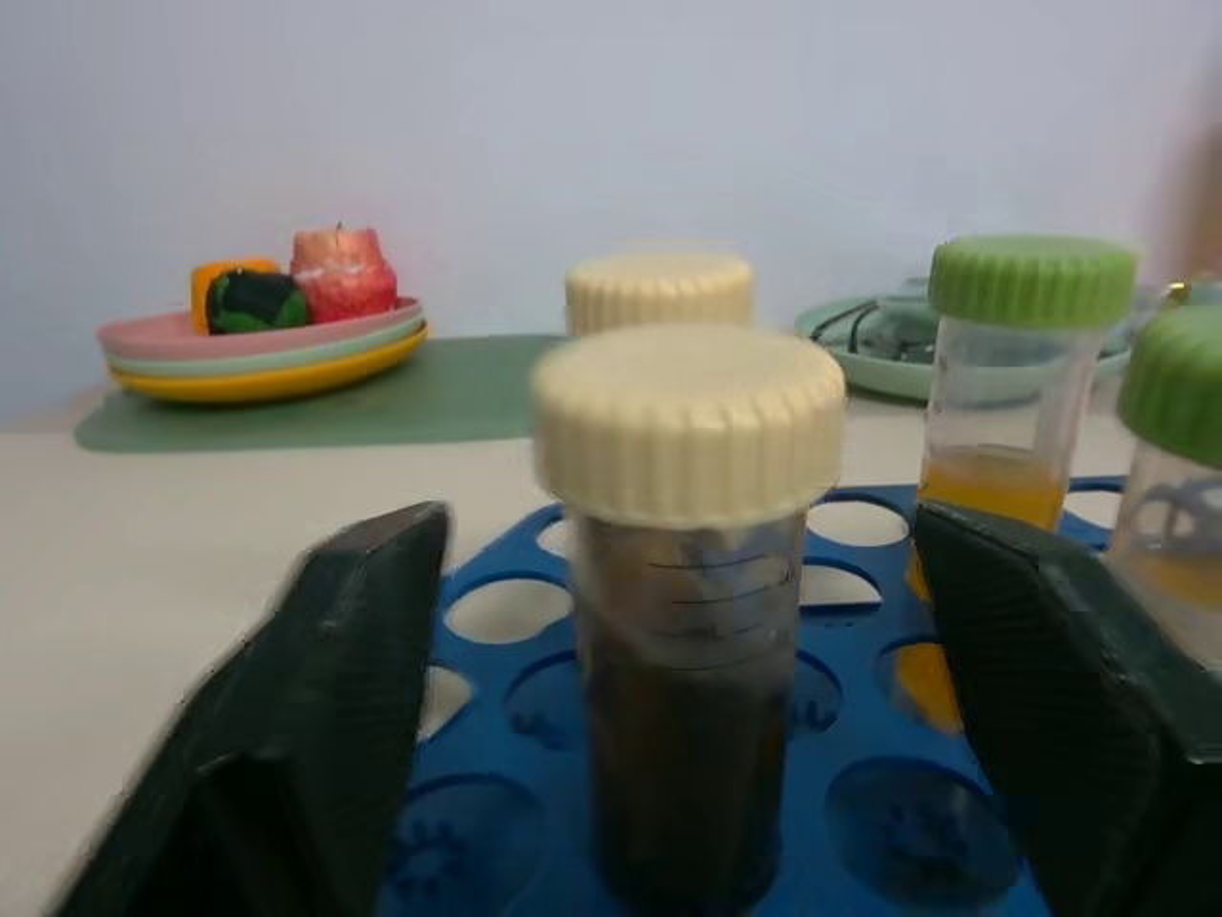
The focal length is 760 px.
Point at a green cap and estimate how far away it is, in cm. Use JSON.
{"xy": [1020, 281], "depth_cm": 12.4}
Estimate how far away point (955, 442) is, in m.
0.147
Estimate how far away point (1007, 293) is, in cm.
12.6
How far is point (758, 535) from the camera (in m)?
0.073
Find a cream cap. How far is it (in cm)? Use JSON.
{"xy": [669, 425], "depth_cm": 6.7}
